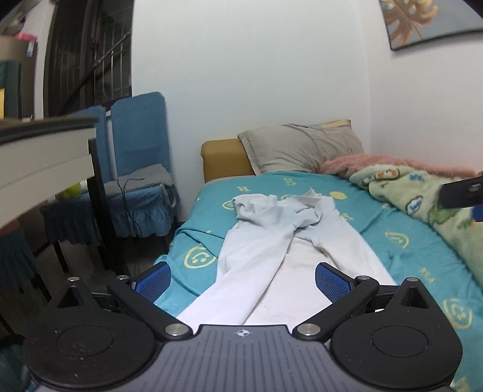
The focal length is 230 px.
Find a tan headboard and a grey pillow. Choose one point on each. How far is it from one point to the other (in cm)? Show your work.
Tan headboard: at (226, 159), depth ~ 114.9 cm
Grey pillow: at (302, 148), depth ~ 107.5 cm
Offset in the image plane ~ 38.4 cm
Depth offset = 114.9 - 107.5 = 7.4 cm
Straight-line distance = sqrt(offset in the image plane**2 + depth offset**2) = sqrt(38.4**2 + 7.4**2) = 39.1 cm
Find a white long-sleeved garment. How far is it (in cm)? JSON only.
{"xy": [271, 253], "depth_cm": 42.4}
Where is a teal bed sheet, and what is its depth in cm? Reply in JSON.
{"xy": [401, 223], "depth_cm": 56.4}
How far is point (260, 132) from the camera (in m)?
1.110
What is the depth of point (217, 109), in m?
1.193
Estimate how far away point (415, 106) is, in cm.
81.0
